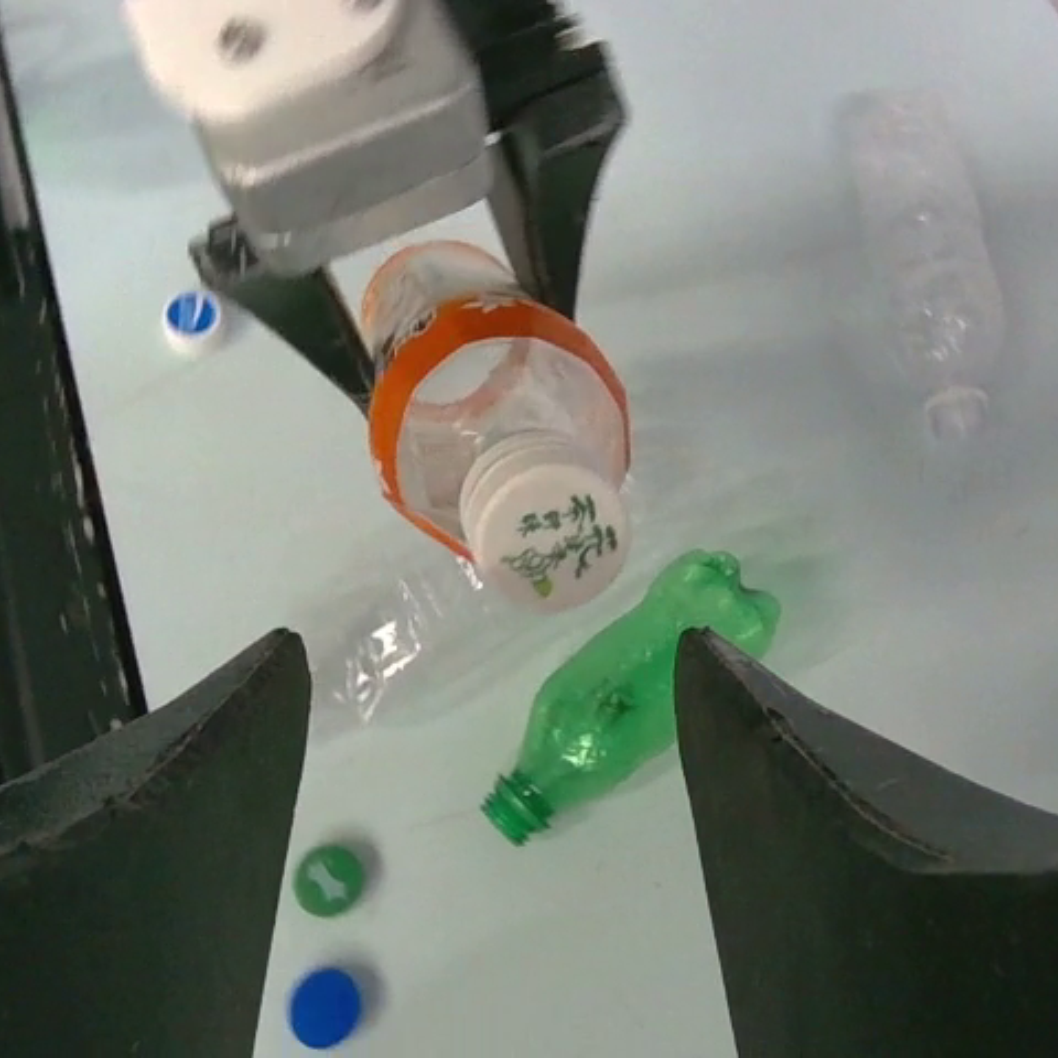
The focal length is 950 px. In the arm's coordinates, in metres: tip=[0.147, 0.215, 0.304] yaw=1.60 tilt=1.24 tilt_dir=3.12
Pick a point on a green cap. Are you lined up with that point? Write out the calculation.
Green cap: at (331, 876)
Where the gripper would land if it went straight down: (395, 798)
Offset right in the picture ≈ -0.027 m
Offset up in the picture ≈ -0.033 m
Picture right, in the arm's axes = (cos(yaw), sin(yaw)) = (cos(1.60), sin(1.60)) = (-0.029, 1.000)
Picture up, in the arm's axes = (-sin(yaw), cos(yaw)) = (-1.000, -0.029)
Move = offset right × picture right + offset up × picture up = -0.027 × (-0.029, 1.000) + (-0.033) × (-1.000, -0.029) = (0.034, -0.026) m
New position = tip + move = (0.147, 0.215) + (0.034, -0.026) = (0.181, 0.189) m
Distance to move = √(0.034² + (-0.026)²) = 0.043 m
Lined up (within 0.02 m)? 0.043 ≥ 0.02, so no
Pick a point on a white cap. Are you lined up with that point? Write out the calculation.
White cap: at (541, 505)
Where the gripper would land if it went straight down: (395, 798)
Offset right in the picture ≈ 0.011 m
Offset up in the picture ≈ 0.027 m
Picture right, in the arm's axes = (cos(yaw), sin(yaw)) = (cos(1.60), sin(1.60)) = (-0.029, 1.000)
Picture up, in the arm's axes = (-sin(yaw), cos(yaw)) = (-1.000, -0.029)
Move = offset right × picture right + offset up × picture up = 0.011 × (-0.029, 1.000) + 0.027 × (-1.000, -0.029) = (-0.027, 0.010) m
New position = tip + move = (0.147, 0.215) + (-0.027, 0.010) = (0.120, 0.225) m
Distance to move = √((-0.027)² + 0.010²) = 0.029 m
Lined up (within 0.02 m)? 0.029 ≥ 0.02, so no
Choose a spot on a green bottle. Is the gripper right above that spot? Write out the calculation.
Green bottle: at (598, 728)
Where the gripper would land if it went straight down: (395, 798)
Offset right in the picture ≈ 0.085 m
Offset up in the picture ≈ 0.028 m
Picture right, in the arm's axes = (cos(yaw), sin(yaw)) = (cos(1.60), sin(1.60)) = (-0.029, 1.000)
Picture up, in the arm's axes = (-sin(yaw), cos(yaw)) = (-1.000, -0.029)
Move = offset right × picture right + offset up × picture up = 0.085 × (-0.029, 1.000) + 0.028 × (-1.000, -0.029) = (-0.030, 0.084) m
New position = tip + move = (0.147, 0.215) + (-0.030, 0.084) = (0.117, 0.299) m
Distance to move = √((-0.030)² + 0.084²) = 0.089 m
Lined up (within 0.02 m)? 0.089 ≥ 0.02, so no
